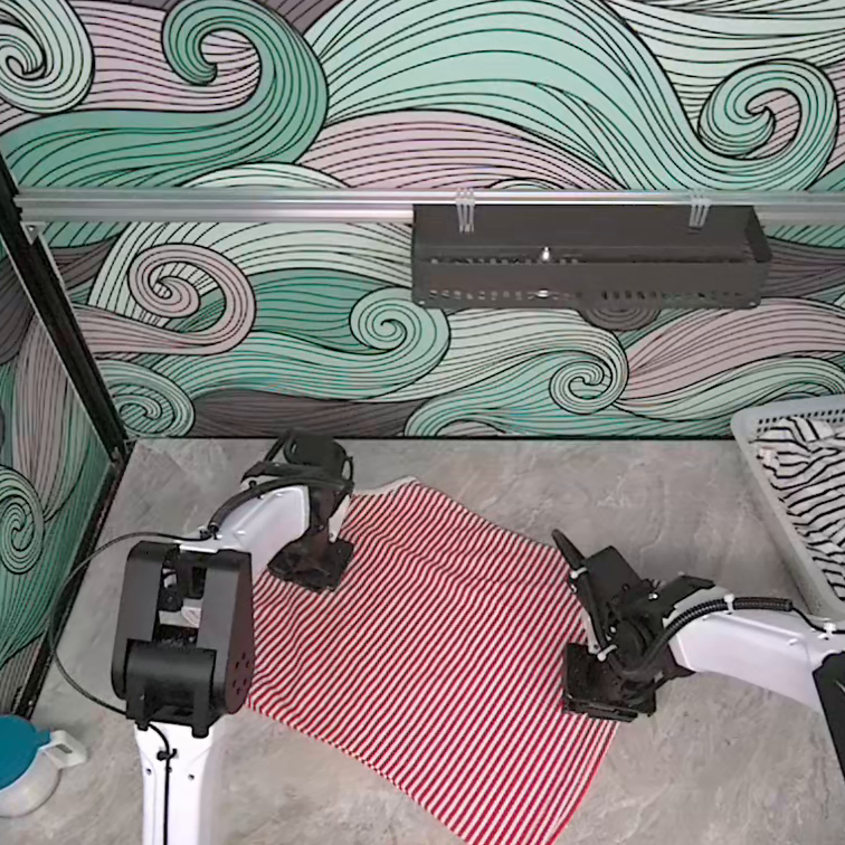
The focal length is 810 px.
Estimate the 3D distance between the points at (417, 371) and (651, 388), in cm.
34.7
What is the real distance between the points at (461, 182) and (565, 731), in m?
0.656
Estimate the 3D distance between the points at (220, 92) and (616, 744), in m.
0.849
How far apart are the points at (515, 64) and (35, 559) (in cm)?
83.7
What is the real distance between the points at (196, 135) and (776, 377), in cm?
84.3
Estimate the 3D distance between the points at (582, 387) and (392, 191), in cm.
40.7
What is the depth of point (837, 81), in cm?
87.4
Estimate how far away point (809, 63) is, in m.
0.861
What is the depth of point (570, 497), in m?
1.171
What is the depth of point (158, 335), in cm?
115.3
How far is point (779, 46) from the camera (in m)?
0.852
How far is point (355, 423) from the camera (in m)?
1.238
